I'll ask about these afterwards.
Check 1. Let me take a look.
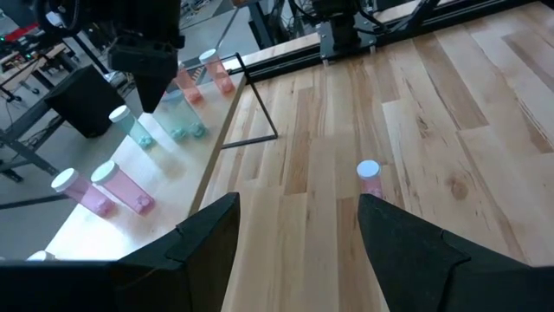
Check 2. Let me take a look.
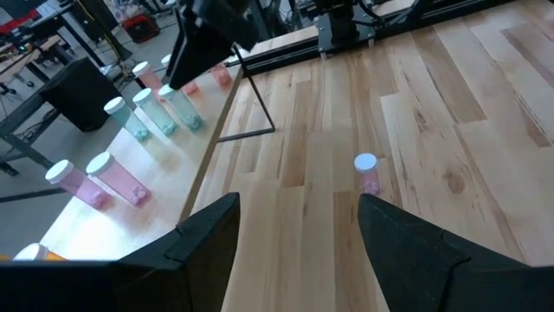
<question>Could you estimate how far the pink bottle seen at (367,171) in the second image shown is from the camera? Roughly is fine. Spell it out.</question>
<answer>thirteen inches</answer>
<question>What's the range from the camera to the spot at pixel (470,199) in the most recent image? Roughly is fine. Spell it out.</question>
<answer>thirteen inches</answer>
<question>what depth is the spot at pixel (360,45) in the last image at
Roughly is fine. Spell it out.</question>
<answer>twenty-five inches</answer>
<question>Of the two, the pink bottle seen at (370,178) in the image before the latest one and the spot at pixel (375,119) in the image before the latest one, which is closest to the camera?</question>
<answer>the pink bottle seen at (370,178) in the image before the latest one</answer>
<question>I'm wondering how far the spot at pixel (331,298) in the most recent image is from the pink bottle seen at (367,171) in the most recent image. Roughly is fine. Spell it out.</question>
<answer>six inches</answer>
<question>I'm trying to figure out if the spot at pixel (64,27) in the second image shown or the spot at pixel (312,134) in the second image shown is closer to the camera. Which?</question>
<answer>the spot at pixel (312,134) in the second image shown</answer>
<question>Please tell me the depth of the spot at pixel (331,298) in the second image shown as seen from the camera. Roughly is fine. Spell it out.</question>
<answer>twelve inches</answer>
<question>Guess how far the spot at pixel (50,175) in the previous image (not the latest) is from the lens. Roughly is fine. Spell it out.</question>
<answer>one hundred ten inches</answer>
